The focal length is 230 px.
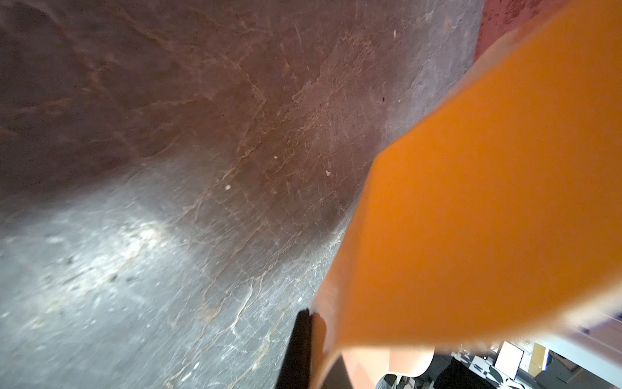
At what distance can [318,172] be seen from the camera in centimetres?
20.0

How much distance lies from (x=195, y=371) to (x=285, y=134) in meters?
0.174

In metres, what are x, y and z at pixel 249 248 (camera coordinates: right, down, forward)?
(-0.045, 0.037, 0.171)

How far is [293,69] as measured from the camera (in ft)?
0.494

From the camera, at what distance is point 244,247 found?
0.168 metres

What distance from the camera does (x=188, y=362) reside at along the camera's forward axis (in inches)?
6.47

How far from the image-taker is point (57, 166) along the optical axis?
0.090 m

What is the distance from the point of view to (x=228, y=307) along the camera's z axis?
175 mm

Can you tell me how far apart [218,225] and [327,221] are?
11.3 cm

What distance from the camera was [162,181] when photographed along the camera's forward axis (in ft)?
0.385

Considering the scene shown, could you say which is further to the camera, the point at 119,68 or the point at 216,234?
the point at 216,234

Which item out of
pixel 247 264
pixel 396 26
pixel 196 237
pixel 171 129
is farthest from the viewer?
pixel 396 26

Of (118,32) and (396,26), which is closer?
(118,32)

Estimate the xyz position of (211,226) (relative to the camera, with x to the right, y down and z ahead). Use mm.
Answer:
(-62, 19, 145)

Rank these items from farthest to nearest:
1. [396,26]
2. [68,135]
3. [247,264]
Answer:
1. [396,26]
2. [247,264]
3. [68,135]

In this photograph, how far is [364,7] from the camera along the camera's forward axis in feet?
0.586

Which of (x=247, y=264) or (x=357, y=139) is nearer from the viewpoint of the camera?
(x=247, y=264)

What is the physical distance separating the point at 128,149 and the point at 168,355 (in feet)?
0.414

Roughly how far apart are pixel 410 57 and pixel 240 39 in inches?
8.05

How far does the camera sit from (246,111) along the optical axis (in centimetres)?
13.7

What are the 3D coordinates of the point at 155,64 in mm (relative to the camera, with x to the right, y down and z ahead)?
(-68, -53, 101)

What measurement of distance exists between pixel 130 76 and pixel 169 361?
0.524 feet

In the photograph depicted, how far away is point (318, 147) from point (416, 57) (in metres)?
0.171
